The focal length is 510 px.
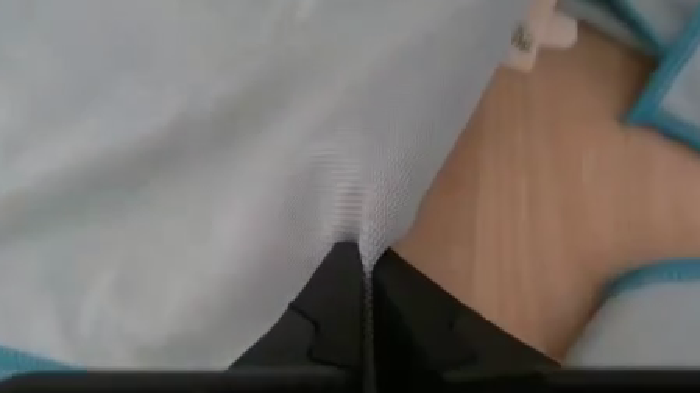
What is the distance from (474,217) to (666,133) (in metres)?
0.071

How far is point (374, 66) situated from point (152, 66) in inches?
3.11

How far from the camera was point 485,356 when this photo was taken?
0.062m

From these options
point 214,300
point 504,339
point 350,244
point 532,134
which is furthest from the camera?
point 532,134

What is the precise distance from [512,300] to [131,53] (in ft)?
0.497

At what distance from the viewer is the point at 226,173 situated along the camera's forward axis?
0.162m

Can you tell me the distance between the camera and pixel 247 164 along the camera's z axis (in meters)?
0.161

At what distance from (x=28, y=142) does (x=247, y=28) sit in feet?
0.279

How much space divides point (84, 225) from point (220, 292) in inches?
2.06

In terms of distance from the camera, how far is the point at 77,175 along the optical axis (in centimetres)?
16.0

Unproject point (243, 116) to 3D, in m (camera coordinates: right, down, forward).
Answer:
(-0.035, -0.027, 0.166)

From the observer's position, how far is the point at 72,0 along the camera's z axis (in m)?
0.179

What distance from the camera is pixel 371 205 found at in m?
0.135

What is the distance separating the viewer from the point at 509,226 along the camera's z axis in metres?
0.160

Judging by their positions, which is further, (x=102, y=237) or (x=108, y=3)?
(x=108, y=3)

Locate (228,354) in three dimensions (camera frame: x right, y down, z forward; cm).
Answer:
(-3.5, 4.6, 14.5)

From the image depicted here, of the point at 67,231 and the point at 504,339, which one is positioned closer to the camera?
the point at 504,339

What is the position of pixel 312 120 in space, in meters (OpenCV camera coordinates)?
(-0.012, -0.024, 0.159)

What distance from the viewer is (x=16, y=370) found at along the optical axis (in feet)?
0.465

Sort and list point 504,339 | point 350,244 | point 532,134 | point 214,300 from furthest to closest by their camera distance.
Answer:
point 532,134 → point 214,300 → point 350,244 → point 504,339

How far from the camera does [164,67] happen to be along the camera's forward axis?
173 millimetres
